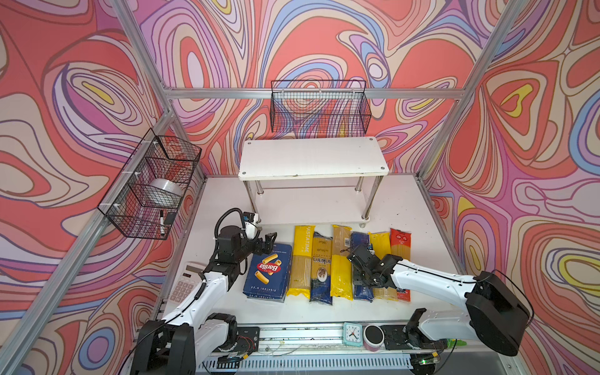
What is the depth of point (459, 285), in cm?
47.6
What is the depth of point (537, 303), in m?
0.655
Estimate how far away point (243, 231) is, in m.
0.801
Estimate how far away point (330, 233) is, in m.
1.005
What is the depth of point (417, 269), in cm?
55.9
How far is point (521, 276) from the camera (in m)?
0.704
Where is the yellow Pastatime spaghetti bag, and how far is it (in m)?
(301, 264), 0.892 m
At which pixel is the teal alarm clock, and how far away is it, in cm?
(352, 332), 74.7 cm
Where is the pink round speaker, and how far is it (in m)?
(373, 335), 0.710 m
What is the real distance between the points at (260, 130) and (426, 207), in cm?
87.5
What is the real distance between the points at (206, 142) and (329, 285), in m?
0.859
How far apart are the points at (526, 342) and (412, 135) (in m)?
0.863
